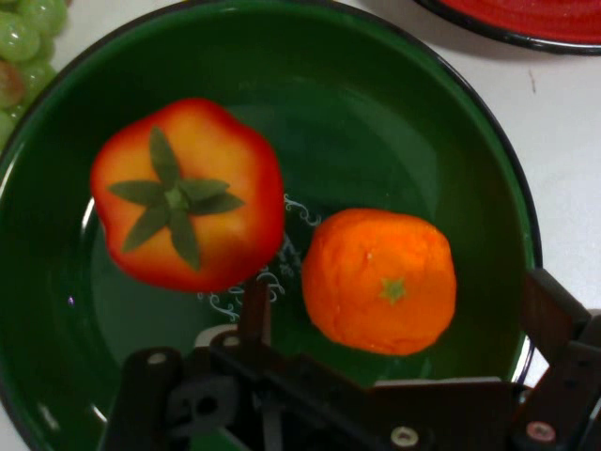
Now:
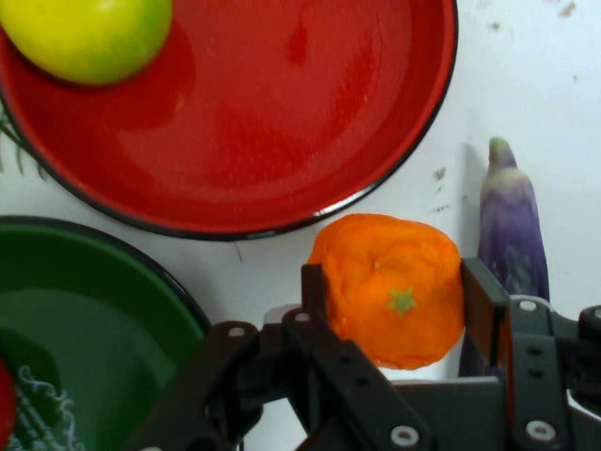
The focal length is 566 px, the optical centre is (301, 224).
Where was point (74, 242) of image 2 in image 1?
[364, 35]
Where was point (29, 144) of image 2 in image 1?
out of view
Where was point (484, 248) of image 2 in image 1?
out of view
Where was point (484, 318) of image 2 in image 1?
on the gripper
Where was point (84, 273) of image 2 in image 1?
[362, 78]
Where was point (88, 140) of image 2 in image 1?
out of view
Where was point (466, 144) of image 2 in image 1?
out of view
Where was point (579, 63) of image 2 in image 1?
out of view
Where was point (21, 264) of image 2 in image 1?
[289, 58]
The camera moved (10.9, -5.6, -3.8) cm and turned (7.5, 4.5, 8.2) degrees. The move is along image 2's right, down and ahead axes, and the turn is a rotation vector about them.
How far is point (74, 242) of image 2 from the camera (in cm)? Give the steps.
In image 1: (364, 35)
Lens distortion: small
With the camera's turn undone = (364, 35) rotated by (-7.5, -4.5, -8.2) degrees = (297, 111)
Disparity in x = 297 − 74 = 223 px
Pixels from centre = 297 − 301 = -4 px
Depth = (focal length × move right − pixels from centre × move ahead) / disparity = (566 × 10.9 − (-4) × (-3.8)) / 223 = (6169.4 − 15.2) / 223 = 6154.2 / 223 = 27.6 cm
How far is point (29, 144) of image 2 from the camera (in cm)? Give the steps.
In image 1: out of view, so can't triangulate
Estimated depth ≈ 27.7 cm
